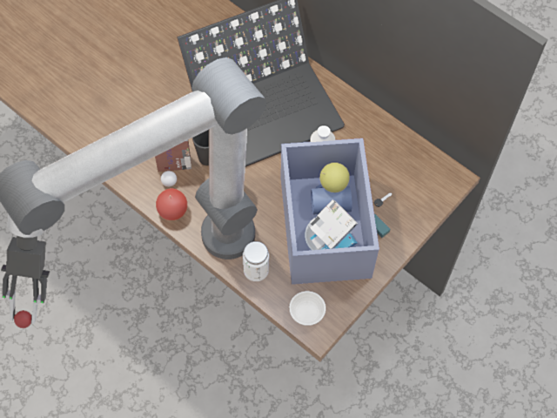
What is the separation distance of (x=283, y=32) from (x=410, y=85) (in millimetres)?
369

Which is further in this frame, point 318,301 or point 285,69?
point 285,69

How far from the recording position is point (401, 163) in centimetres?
263.2

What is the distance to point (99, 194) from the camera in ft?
11.672

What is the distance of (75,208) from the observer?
353.1 centimetres

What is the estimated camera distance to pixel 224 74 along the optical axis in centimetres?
196.0

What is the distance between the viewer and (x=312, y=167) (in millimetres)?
2554

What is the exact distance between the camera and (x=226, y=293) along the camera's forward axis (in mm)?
3393

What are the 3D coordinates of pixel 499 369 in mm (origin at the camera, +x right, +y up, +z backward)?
(722, -524, -3282)

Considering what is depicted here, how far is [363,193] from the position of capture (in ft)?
8.059

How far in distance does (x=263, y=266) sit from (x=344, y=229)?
0.212m

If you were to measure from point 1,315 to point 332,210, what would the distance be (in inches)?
57.10

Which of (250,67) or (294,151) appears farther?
(250,67)

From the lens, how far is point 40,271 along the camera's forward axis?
2104 mm

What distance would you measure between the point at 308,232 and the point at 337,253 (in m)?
0.189

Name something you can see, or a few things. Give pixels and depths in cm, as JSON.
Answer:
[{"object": "ball", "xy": [168, 178], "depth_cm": 256.0}]

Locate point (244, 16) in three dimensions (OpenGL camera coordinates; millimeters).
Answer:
(-89, 498, -2612)

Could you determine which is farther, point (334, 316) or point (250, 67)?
point (250, 67)
